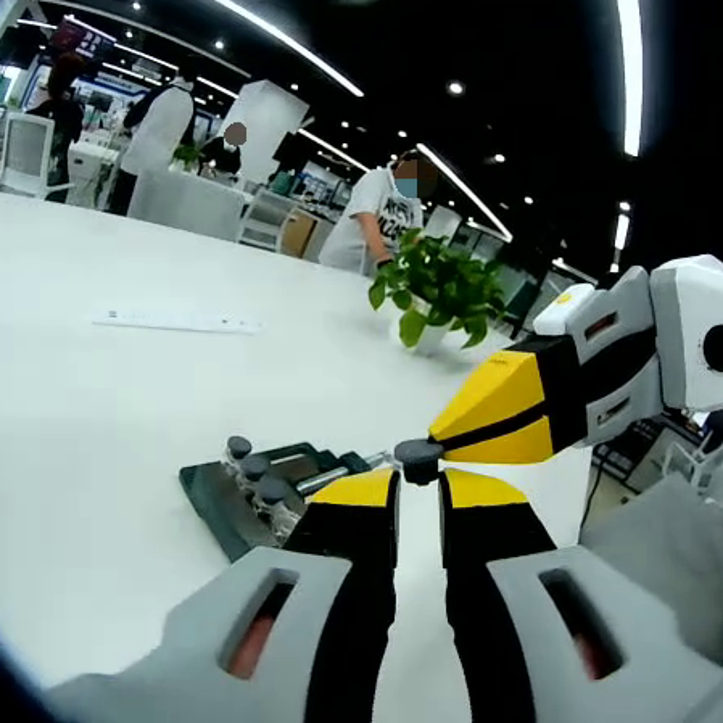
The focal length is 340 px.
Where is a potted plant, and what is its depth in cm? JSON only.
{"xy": [443, 289], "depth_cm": 77.7}
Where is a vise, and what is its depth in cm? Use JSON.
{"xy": [234, 504], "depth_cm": 17.5}
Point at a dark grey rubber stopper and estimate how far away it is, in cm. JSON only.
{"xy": [417, 456], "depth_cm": 11.2}
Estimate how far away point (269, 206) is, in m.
2.951
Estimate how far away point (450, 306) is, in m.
0.783
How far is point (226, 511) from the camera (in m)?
0.169
